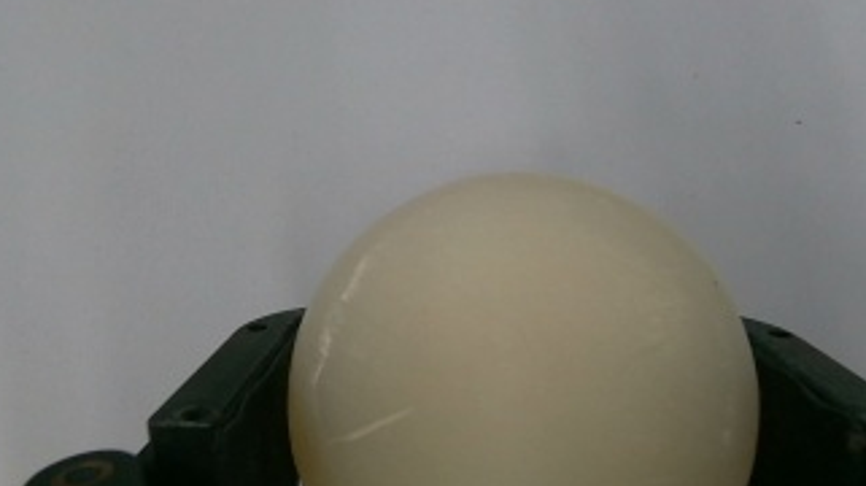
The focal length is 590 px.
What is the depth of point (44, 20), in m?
0.122
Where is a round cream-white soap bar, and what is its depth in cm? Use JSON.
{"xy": [524, 376], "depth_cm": 6.4}
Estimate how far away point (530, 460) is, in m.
0.063
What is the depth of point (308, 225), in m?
0.114
